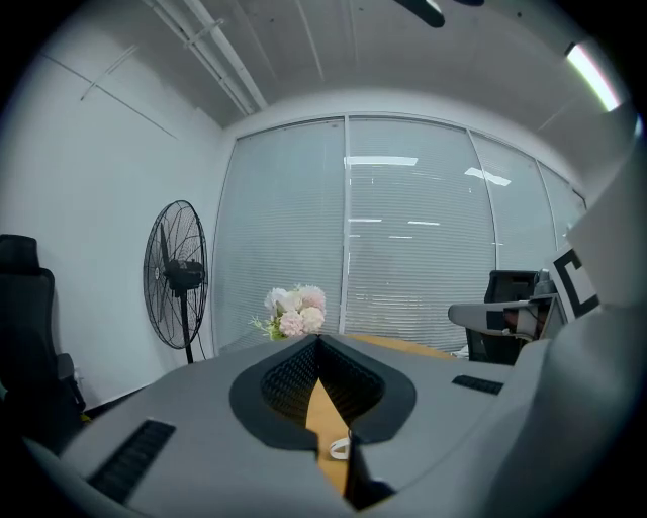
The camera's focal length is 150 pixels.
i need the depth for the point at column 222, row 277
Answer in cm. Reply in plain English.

Along the camera's viewing axis, the point at column 222, row 277 is 113.8 cm out.

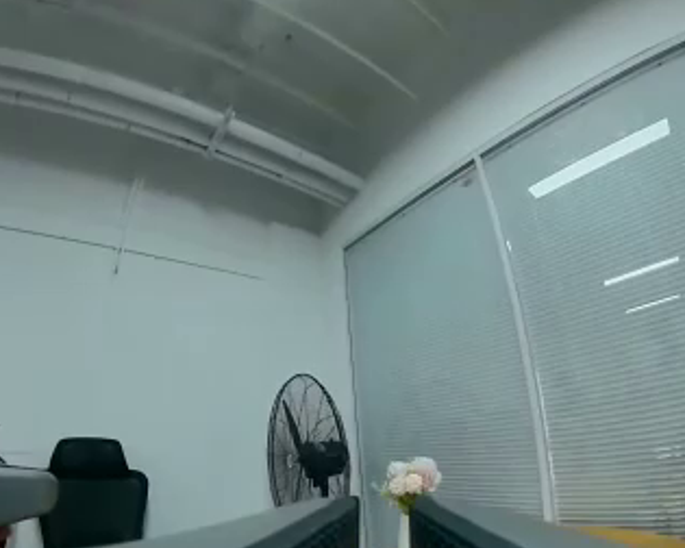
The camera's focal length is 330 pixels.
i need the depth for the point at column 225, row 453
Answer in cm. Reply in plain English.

Along the camera's viewing axis, the point at column 225, row 453 is 158.8 cm out.

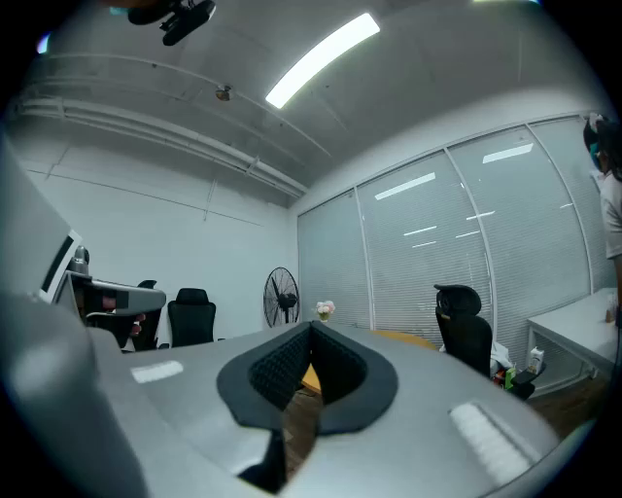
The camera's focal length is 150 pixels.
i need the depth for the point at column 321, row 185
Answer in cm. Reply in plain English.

Along the camera's viewing axis, the point at column 321, row 185 is 222.9 cm out.

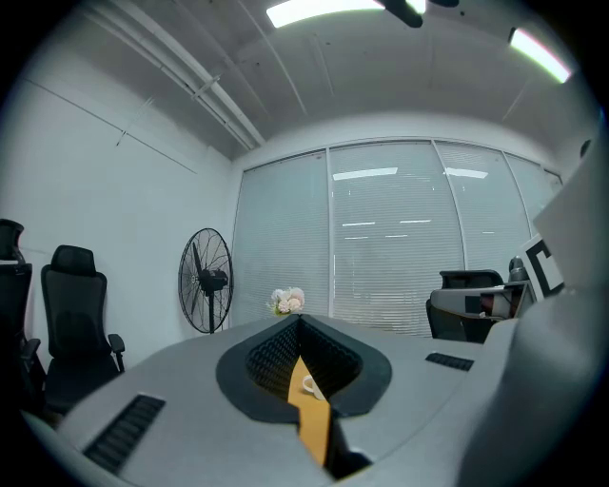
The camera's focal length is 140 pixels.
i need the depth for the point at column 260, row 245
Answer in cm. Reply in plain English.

Along the camera's viewing axis, the point at column 260, row 245 is 143.5 cm out.

